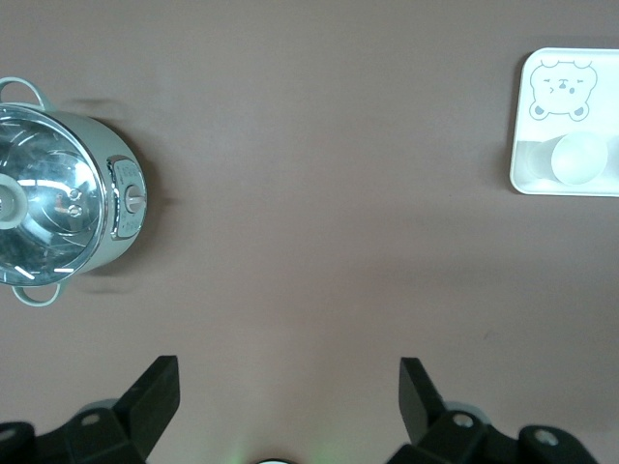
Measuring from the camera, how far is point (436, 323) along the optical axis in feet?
2.15

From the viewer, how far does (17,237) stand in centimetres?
54.1

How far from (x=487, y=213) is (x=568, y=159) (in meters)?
0.14

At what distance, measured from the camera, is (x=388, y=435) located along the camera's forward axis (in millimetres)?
696

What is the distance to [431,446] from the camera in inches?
3.78

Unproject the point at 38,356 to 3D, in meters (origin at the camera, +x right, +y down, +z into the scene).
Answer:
(-0.501, 0.219, 0.678)

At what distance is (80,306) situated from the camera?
661mm

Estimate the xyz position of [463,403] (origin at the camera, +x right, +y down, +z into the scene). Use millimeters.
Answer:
(277, 307, 682)

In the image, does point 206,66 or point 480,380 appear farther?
point 480,380

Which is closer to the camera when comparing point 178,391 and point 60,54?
point 178,391

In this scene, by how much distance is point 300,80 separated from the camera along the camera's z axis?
0.59m

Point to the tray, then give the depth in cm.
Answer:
(600,96), 58.4 cm

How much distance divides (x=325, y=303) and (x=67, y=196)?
1.431ft

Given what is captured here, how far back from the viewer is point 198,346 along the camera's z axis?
2.198ft

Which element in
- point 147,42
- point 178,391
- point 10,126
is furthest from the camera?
point 147,42

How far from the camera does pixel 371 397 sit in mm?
682

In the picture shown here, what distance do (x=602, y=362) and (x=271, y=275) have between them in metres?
0.61

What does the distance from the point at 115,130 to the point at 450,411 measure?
65.0 cm
